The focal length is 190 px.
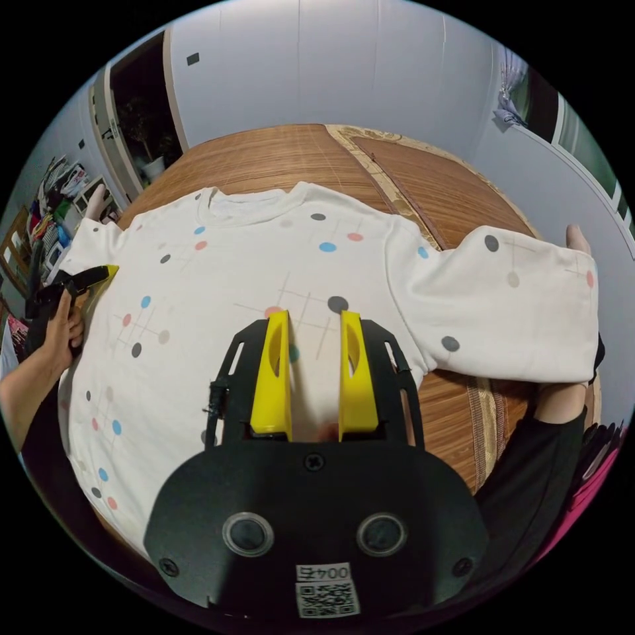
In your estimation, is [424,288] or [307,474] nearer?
[307,474]

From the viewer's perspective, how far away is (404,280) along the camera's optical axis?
211mm

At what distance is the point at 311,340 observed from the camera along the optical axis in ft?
0.612

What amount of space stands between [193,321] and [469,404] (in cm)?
34.2

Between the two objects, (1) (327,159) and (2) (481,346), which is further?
(1) (327,159)

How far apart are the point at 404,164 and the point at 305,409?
736 millimetres

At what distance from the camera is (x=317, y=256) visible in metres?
0.233

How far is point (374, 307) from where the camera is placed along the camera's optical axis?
198mm

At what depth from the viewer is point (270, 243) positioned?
0.247 meters

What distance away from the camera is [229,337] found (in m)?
0.188

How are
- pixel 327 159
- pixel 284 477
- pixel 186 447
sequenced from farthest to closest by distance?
pixel 327 159, pixel 186 447, pixel 284 477

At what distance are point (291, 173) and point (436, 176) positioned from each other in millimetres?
484

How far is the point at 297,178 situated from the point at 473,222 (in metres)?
0.431

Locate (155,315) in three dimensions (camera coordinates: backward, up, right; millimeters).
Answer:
(-198, 10, -230)

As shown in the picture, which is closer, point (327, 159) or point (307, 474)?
point (307, 474)

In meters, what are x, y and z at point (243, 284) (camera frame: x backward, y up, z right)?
(-0.216, 0.047, -0.096)

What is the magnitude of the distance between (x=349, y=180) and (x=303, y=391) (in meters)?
0.437

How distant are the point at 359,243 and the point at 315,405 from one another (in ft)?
0.704

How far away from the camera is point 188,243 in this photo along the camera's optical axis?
0.839ft

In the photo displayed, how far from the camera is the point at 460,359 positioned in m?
0.144

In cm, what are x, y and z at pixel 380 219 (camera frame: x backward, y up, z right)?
(-26.3, 16.5, 9.6)

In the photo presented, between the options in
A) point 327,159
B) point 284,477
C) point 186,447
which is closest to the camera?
point 284,477

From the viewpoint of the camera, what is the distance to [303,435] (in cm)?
14.7
